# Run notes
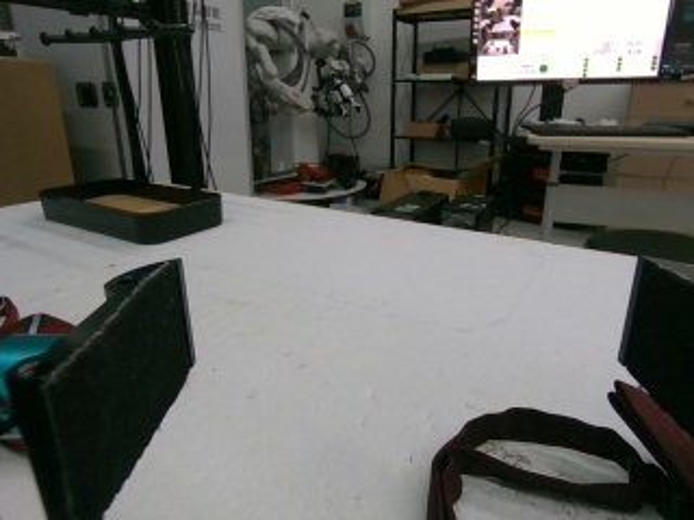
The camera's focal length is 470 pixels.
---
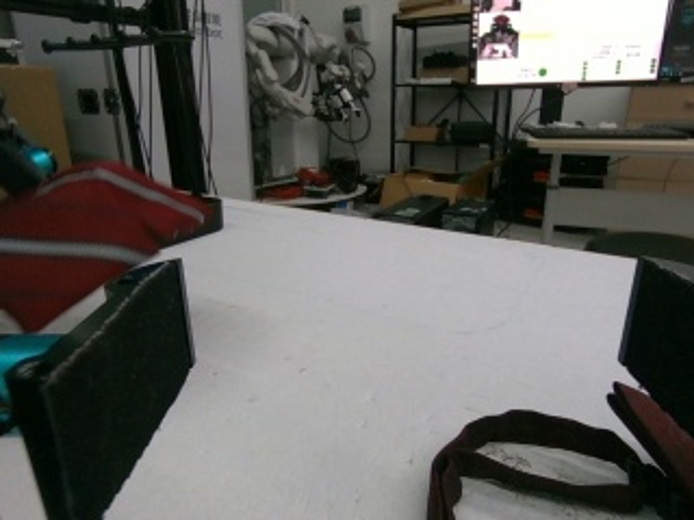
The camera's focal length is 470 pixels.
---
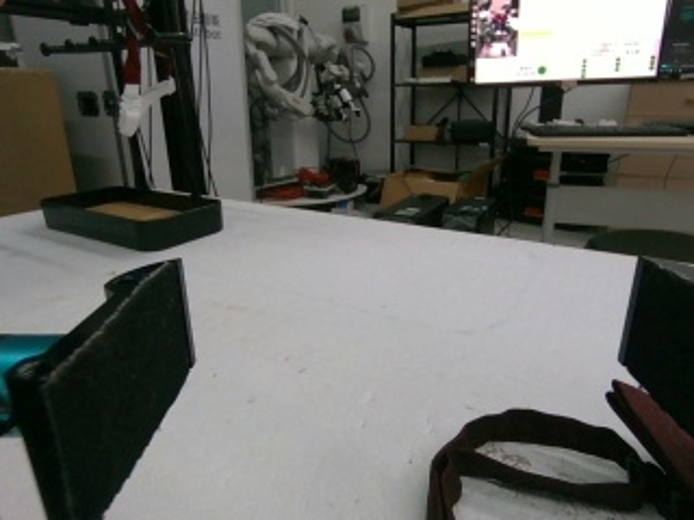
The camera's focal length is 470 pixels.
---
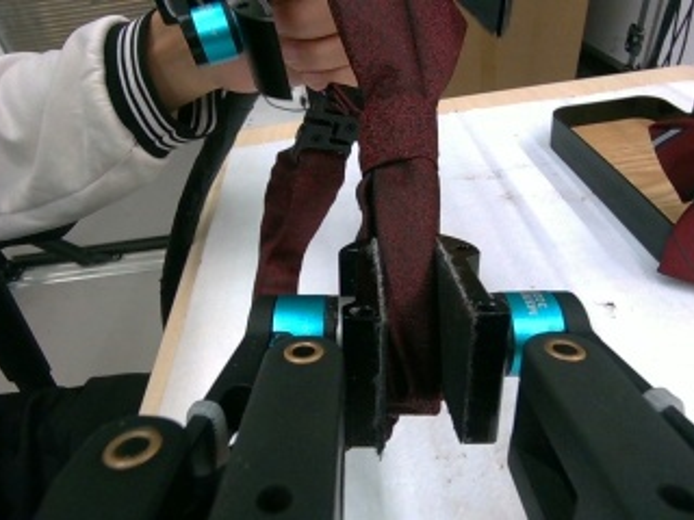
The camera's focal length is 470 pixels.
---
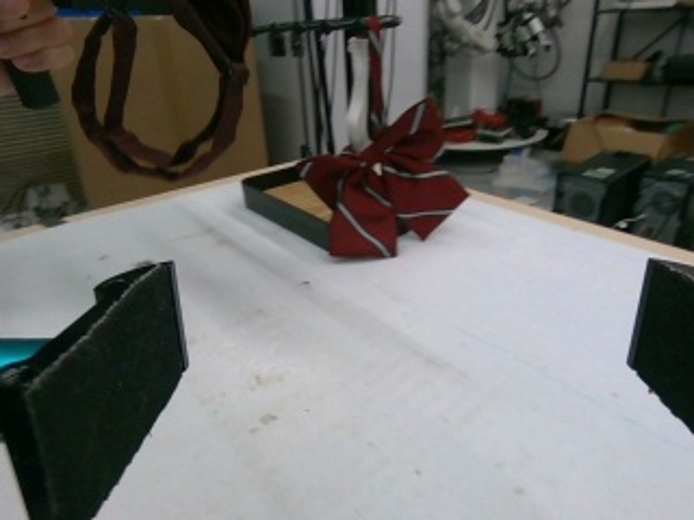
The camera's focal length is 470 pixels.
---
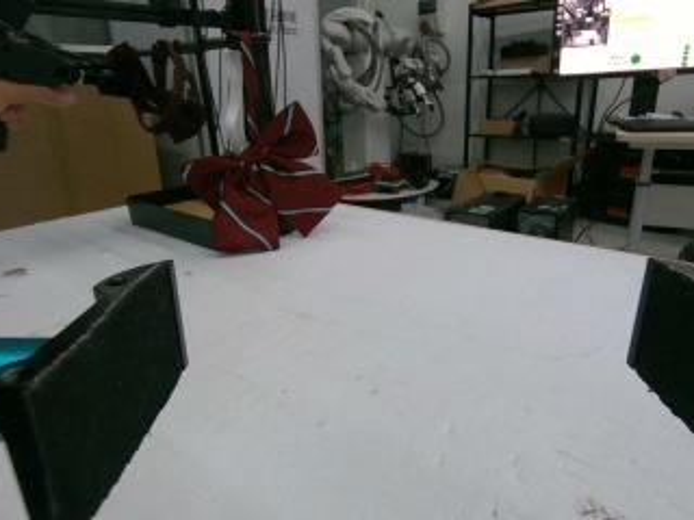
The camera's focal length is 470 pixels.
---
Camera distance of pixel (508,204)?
Approx. 1.706 m.
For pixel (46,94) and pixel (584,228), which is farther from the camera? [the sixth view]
Pixel (584,228).
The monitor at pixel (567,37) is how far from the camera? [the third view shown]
Approx. 1.520 m.
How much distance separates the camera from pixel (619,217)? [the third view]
Approx. 1.722 m.
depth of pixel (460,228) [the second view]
Approx. 1.780 m.
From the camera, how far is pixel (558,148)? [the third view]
Approx. 1.310 m.
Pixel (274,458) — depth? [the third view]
Approx. 0.185 m.
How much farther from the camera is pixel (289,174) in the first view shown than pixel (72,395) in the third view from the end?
2.657 m.
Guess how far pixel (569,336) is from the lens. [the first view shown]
Approx. 0.267 m.
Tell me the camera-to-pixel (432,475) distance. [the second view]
Approx. 0.158 m.
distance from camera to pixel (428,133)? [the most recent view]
Approx. 3.493 m.
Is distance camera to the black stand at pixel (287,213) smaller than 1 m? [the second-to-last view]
Yes.
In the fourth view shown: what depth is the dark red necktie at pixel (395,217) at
Approx. 0.101 m.
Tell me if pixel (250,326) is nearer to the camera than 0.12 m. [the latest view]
No.
